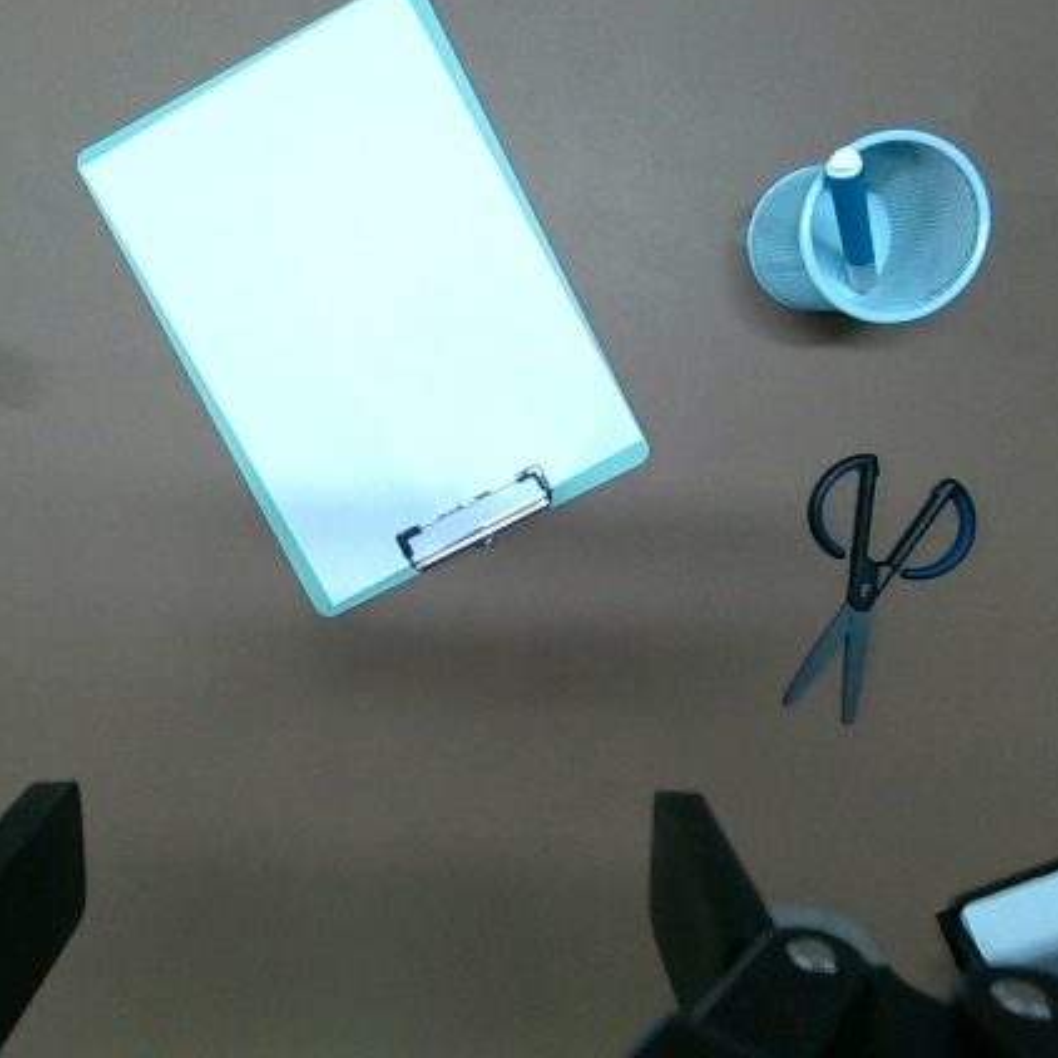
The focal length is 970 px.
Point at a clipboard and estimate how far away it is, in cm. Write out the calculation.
Position in the image: (319, 216)
Edges: (242, 64), (489, 540)
Span in pixels = sqrt((489 - 242)^2 + (540 - 64)^2) = 536 px
Actual span: about 30.8 cm
Distance = focal length * actual span / span in pixels = 970 * 30.8 / 536 = 55.7 cm
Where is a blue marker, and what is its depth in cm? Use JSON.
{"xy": [843, 174], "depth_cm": 43.6}
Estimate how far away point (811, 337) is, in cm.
55.9
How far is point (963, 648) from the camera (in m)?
0.58
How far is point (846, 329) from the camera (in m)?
0.56
